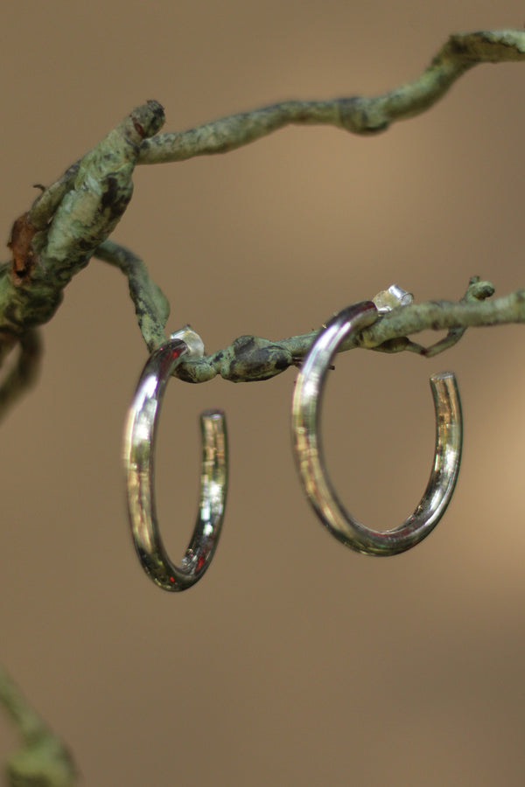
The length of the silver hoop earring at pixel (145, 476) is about 2.5 cm.
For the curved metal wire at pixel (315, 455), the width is 2.4 cm.
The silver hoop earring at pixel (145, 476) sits 16.9 cm from the camera.
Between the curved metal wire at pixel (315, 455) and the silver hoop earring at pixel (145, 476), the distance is 1.8 cm.
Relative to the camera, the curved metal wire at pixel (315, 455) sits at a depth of 16.5 cm.
